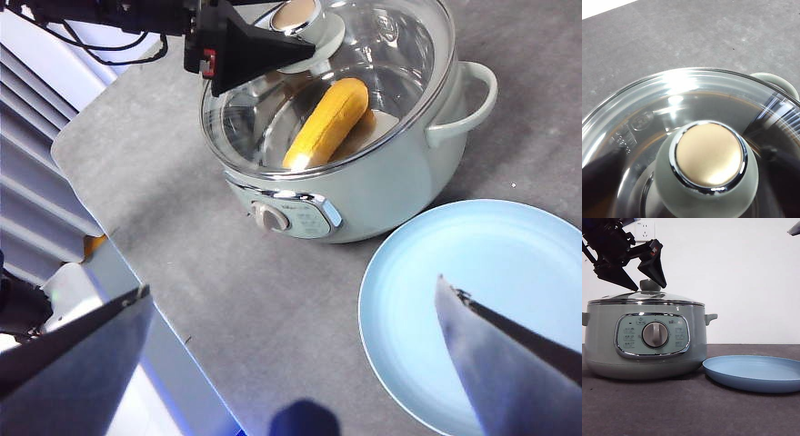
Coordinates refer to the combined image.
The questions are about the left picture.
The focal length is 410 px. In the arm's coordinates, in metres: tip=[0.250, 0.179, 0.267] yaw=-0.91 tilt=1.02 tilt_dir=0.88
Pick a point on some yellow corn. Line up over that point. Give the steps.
Yellow corn: pixel (329, 122)
Going straight down, the gripper lands at: (397, 421)
Gap right in the image ≈ -0.021 m
Gap up in the image ≈ 0.256 m
Image right, in the arm's axes = (cos(yaw), sin(yaw)) = (cos(-0.91), sin(-0.91)) = (0.614, -0.790)
Image up, in the arm's axes = (-sin(yaw), cos(yaw)) = (0.790, 0.614)
Move = gap right × image right + gap up × image up = -0.021 × (0.614, -0.790) + 0.256 × (0.790, 0.614) = (0.189, 0.174) m
New position = tip + move = (0.250, 0.179) + (0.189, 0.174) = (0.439, 0.353) m
Length of the move = √(0.189² + 0.174²) = 0.257 m
Lined up to begin with (within 0.02 m)? 0.257 ≥ 0.02, so no
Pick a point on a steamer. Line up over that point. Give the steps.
Steamer: pixel (365, 187)
Going straight down, the gripper lands at: (397, 421)
Gap right in the image ≈ 0.008 m, after correcting for the viewing angle (in raw pixels, the point is left of the landing spot)
Gap up in the image ≈ 0.156 m
Image right, in the arm's axes = (cos(yaw), sin(yaw)) = (cos(-0.91), sin(-0.91)) = (0.614, -0.790)
Image up, in the arm's axes = (-sin(yaw), cos(yaw)) = (0.790, 0.614)
Move = gap right × image right + gap up × image up = 0.008 × (0.614, -0.790) + 0.156 × (0.790, 0.614) = (0.128, 0.089) m
New position = tip + move = (0.250, 0.179) + (0.128, 0.089) = (0.378, 0.268) m
Length of the move = √(0.128² + 0.089²) = 0.156 m
Lined up to begin with (within 0.02 m)? 0.156 ≥ 0.02, so no
